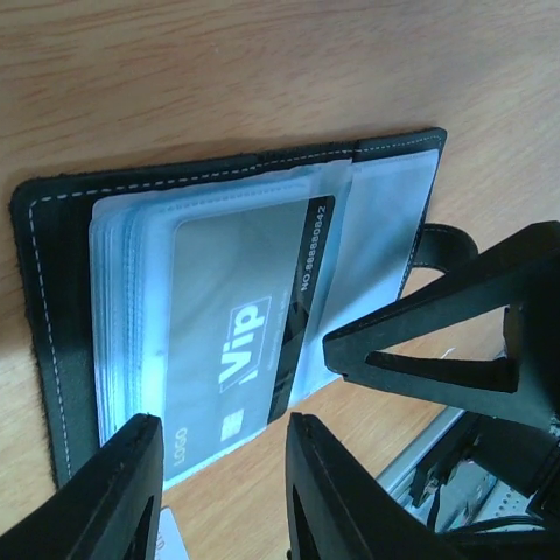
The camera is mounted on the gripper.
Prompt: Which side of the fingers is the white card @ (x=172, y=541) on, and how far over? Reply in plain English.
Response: Compared with the fingertips, the white card @ (x=172, y=541) sits off to the side by 0.021 m left.

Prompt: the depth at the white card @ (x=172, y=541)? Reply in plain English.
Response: In camera coordinates, the white card @ (x=172, y=541) has a depth of 0.178 m.

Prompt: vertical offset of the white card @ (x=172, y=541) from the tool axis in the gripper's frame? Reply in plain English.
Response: Viewed through the wrist-mounted camera, the white card @ (x=172, y=541) is displaced vertically from the gripper's boresight by 0.099 m down.

